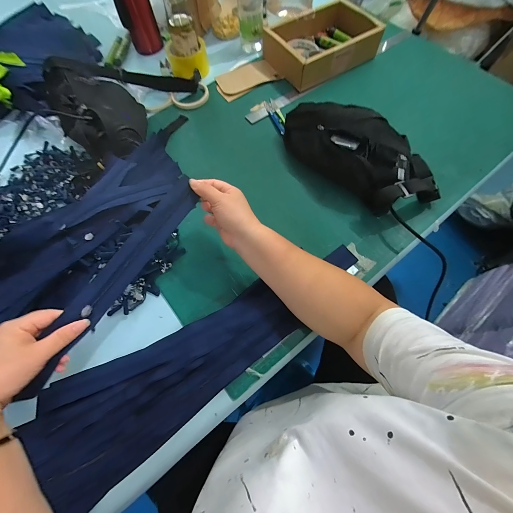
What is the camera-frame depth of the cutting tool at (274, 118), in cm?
57.2
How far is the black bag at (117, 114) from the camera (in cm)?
55.5
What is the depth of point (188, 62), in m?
0.60
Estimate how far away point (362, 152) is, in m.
0.44
